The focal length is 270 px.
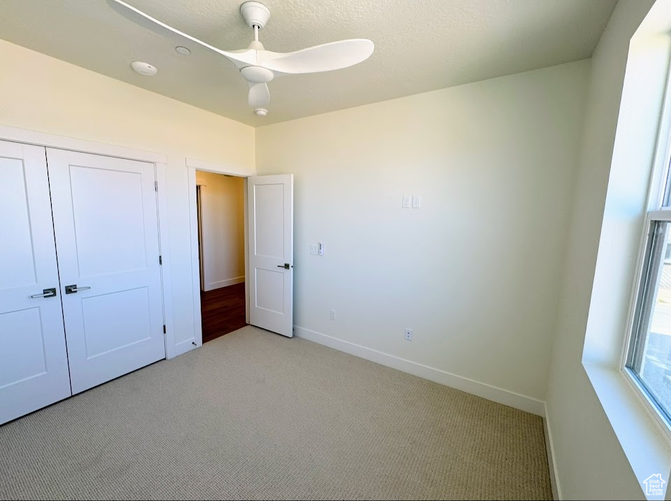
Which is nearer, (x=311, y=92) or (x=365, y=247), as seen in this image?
(x=311, y=92)

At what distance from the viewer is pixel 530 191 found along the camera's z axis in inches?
80.4

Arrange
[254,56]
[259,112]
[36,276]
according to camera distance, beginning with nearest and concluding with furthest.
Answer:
[254,56]
[36,276]
[259,112]

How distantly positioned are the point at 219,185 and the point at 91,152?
318 cm

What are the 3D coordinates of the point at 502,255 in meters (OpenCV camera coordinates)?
(1.33, 0.04, 2.18)

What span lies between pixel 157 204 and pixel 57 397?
68.7 inches

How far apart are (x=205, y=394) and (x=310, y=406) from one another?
0.89m

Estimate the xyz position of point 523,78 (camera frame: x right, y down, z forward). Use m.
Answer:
(1.37, -1.25, 2.00)

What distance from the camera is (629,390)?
1.14 m

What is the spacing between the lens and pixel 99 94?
2238 mm

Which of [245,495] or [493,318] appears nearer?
[245,495]

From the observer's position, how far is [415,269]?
256cm

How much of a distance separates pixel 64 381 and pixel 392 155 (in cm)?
336

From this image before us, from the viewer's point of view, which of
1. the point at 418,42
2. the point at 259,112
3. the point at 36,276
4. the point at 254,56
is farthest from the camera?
the point at 259,112

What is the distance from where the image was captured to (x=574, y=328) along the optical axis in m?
1.53

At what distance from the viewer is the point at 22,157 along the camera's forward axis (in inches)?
74.7

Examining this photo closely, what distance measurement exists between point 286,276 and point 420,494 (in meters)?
2.35

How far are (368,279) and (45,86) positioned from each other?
2.98 meters

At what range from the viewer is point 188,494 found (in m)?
1.47

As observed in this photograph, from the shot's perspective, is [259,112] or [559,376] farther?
[259,112]

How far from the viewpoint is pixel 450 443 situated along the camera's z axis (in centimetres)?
185

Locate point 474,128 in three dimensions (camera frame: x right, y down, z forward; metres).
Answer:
(1.12, -0.98, 2.20)

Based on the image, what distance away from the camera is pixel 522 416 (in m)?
2.12
